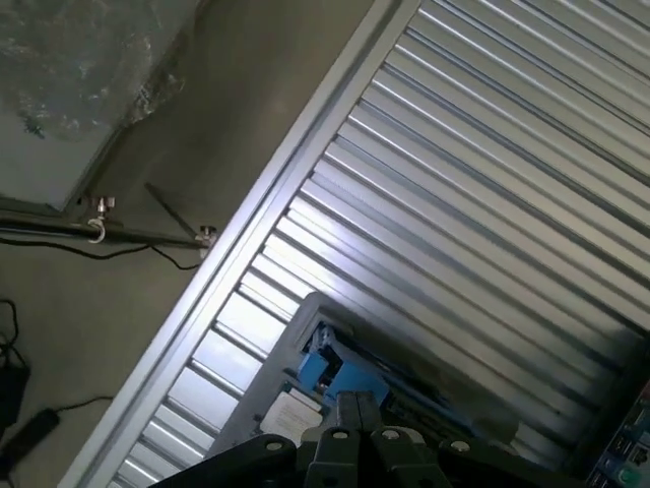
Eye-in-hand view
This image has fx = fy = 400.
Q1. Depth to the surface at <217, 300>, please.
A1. It's 0.35 m away.

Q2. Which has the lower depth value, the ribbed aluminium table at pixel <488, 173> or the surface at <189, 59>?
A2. The nearer one is the ribbed aluminium table at pixel <488, 173>.

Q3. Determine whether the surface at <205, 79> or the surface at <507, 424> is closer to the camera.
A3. The nearer one is the surface at <507, 424>.

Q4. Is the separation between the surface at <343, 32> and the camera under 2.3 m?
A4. Yes

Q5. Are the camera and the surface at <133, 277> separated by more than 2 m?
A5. No

